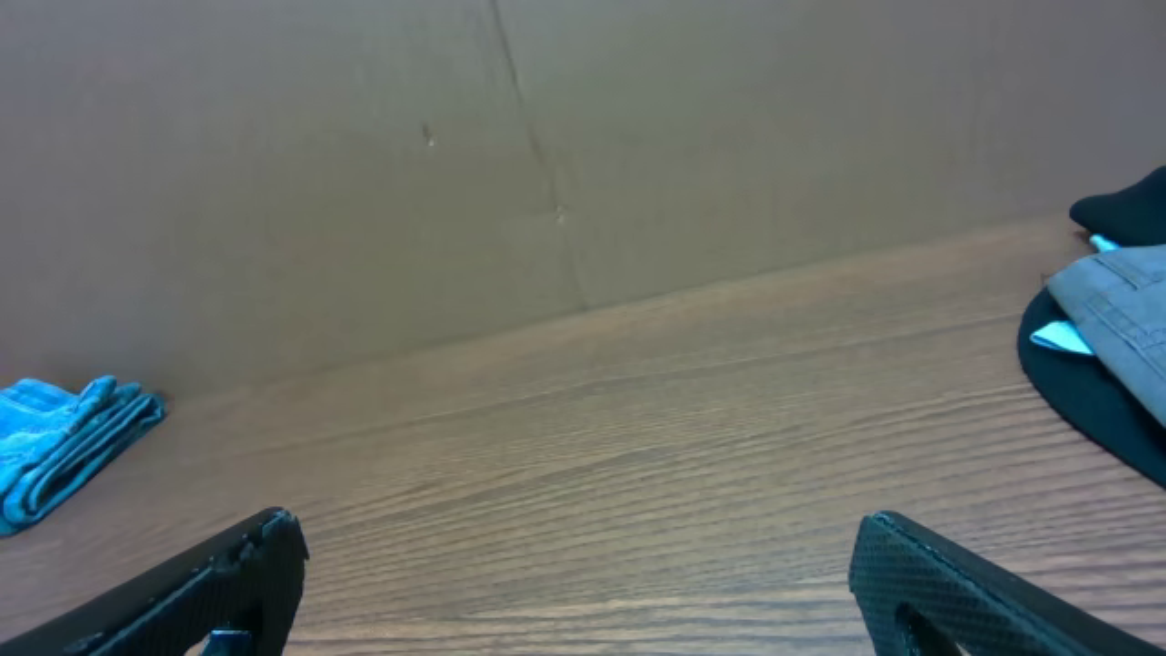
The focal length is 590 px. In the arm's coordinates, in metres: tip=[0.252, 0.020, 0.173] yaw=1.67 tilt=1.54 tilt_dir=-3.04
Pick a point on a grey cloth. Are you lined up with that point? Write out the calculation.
Grey cloth: at (1106, 290)
Spot straight below the gripper: below the picture
Gap right in the picture ≈ 0.292 m
Gap up in the picture ≈ 0.262 m
Picture right, in the arm's axes = (cos(yaw), sin(yaw)) = (cos(1.67), sin(1.67)) = (-0.099, 0.995)
Picture up, in the arm's axes = (-sin(yaw), cos(yaw)) = (-0.995, -0.099)
Move = gap right × picture right + gap up × picture up = 0.292 × (-0.099, 0.995) + 0.262 × (-0.995, -0.099) = (-0.290, 0.265) m
Goal = tip + move = (0.252, 0.020) + (-0.290, 0.265) = (-0.038, 0.285) m
Distance to move = √((-0.290)² + 0.265²) = 0.393 m
Lined up (within 0.02 m)? 0.393 ≥ 0.02, so no
